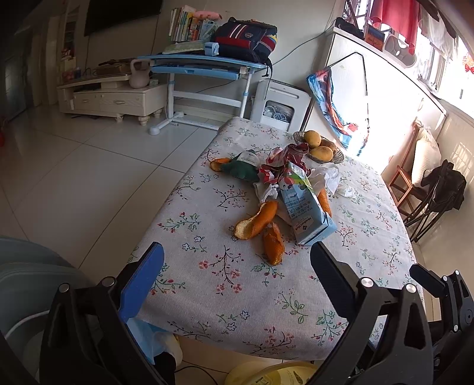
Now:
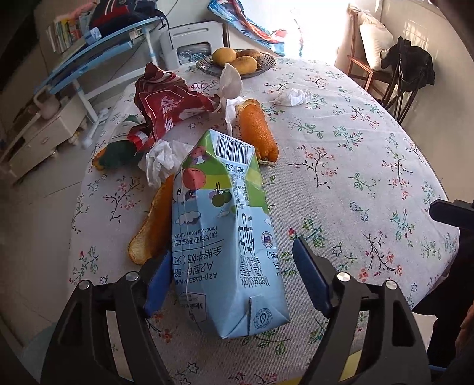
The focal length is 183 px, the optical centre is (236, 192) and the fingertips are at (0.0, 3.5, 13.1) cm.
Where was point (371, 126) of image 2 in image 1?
[386, 227]
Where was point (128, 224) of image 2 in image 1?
[232, 215]
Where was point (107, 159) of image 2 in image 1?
[237, 170]
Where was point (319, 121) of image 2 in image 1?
[355, 212]
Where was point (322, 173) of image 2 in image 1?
[347, 240]
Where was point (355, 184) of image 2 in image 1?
[363, 254]
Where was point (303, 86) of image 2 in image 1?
[355, 186]
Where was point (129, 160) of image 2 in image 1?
[247, 179]
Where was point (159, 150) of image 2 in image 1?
[277, 187]
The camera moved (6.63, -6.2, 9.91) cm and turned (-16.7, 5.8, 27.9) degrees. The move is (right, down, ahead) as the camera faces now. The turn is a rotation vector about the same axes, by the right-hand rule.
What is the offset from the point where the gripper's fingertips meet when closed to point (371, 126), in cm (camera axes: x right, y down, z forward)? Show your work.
Same point in image 1: (386, 227)
Lens distortion: too large to triangulate
Estimated depth ≈ 19.7 cm
Right of the camera ≈ 19.6 cm
Down from the camera ≈ -9.5 cm
Offset = (right, down, depth) − fingertips = (19.6, -9.5, 19.7) − (0.0, 3.5, 13.1) = (19.6, -13.0, 6.6) cm
Between the fingers? no
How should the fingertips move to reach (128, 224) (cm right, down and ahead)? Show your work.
Same point in image 1: (232, 215)
Lens distortion: too large to triangulate
Estimated depth ≈ 14.2 cm
Right of the camera ≈ -9.6 cm
Down from the camera ≈ 2.9 cm
Offset = (right, down, depth) − fingertips = (-9.6, 2.9, 14.2) − (0.0, 3.5, 13.1) = (-9.6, -0.6, 1.1) cm
Between the fingers? no
